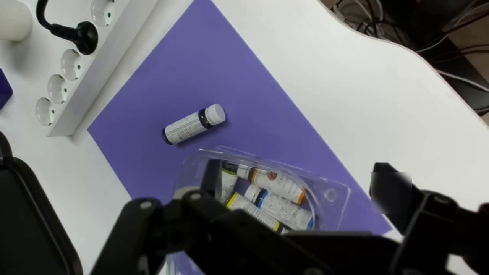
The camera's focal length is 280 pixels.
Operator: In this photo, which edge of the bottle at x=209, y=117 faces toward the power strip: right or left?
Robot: left
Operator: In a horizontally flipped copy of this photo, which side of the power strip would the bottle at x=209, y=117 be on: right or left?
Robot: left
